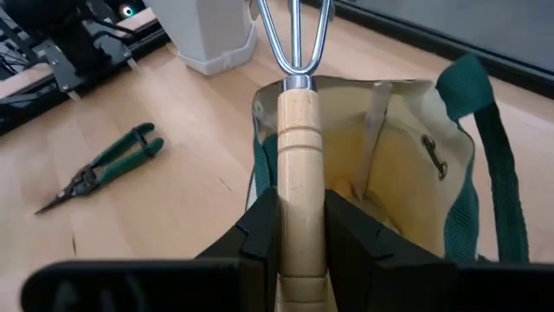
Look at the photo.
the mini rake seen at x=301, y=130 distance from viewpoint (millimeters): 102
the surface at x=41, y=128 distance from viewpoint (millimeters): 437
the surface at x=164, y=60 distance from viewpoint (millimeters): 487
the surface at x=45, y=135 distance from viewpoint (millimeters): 424
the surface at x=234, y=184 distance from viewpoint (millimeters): 304
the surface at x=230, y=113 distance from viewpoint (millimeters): 372
